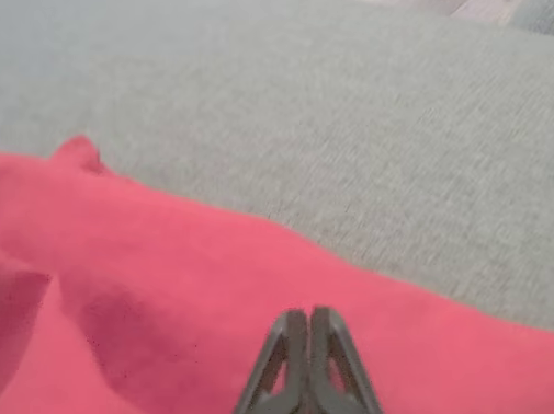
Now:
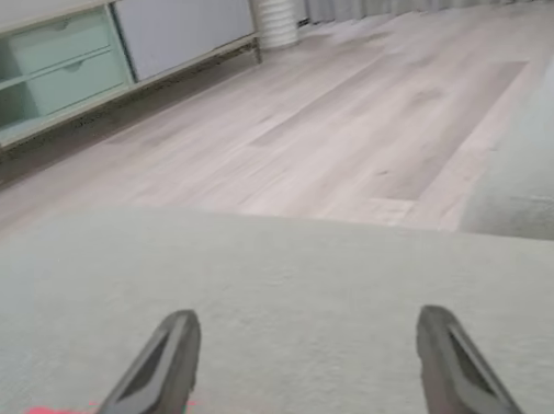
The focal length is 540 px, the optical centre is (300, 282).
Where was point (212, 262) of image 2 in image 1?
[204, 23]
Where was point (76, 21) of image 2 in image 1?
out of view
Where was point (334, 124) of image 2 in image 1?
out of view
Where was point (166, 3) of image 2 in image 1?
out of view
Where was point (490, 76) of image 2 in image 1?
out of view
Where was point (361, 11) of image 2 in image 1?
out of view
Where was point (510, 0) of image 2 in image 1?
out of view
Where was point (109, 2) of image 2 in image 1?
out of view
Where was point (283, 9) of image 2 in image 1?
out of view
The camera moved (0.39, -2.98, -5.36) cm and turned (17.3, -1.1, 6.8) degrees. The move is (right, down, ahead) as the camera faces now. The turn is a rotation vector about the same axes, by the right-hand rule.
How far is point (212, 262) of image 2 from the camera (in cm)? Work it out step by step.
In image 1: (204, 23)
Lens distortion: small
With the camera's turn undone = (204, 23) rotated by (-17.3, 1.1, -6.8) degrees = (204, 214)
Disparity in y = 214 - 262 = -48 px
Pixels from centre = 214 - 282 = -68 px
Depth = (focal length * move down - pixels from centre * move ahead) / disparity = (540 * (-2.98) - (-68) * (-5.36)) / (-48) = (-1609.2 - 364.48) / (-48) = -1973.68 / (-48) = 41.1 cm
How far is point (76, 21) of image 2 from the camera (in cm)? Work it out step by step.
In image 1: out of view, so can't triangulate
Depth ≈ 205.8 cm
